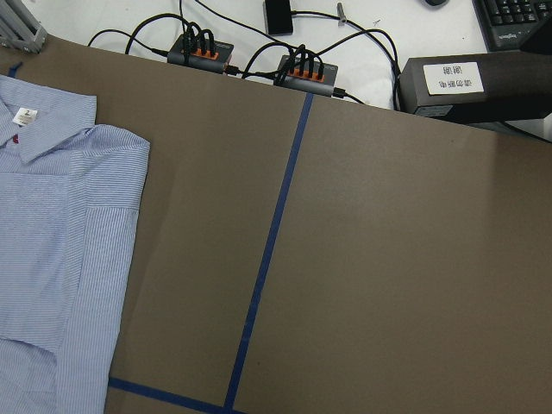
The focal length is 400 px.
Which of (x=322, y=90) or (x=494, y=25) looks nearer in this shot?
(x=322, y=90)

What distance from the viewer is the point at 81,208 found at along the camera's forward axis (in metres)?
0.441

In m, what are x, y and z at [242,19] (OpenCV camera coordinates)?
(-0.059, -0.321, 0.687)

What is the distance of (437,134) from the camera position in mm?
514

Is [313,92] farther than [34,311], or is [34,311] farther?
[313,92]

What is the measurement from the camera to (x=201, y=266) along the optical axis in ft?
1.542

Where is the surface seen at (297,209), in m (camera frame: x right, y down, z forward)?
(0.026, 0.004, 0.488)

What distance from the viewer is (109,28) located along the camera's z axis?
2.239 feet

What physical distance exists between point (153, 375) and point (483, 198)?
440 millimetres

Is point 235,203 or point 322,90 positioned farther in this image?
point 322,90

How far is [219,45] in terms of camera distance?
64.1cm

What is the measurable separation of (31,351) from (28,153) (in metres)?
0.240

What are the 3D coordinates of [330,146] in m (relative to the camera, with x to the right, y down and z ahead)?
(0.069, -0.076, 0.510)

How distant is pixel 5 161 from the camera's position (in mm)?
507

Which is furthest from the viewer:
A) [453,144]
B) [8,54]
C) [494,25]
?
[494,25]

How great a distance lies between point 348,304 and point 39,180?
0.408 m

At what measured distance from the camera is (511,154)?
506mm

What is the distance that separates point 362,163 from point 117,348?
14.26 inches

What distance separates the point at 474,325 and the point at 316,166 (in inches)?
10.26

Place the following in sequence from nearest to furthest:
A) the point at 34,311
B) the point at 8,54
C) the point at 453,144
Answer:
the point at 34,311 → the point at 453,144 → the point at 8,54

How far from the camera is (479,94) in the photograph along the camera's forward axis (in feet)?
1.867

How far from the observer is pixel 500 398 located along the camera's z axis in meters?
0.431

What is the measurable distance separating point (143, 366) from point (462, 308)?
366 millimetres
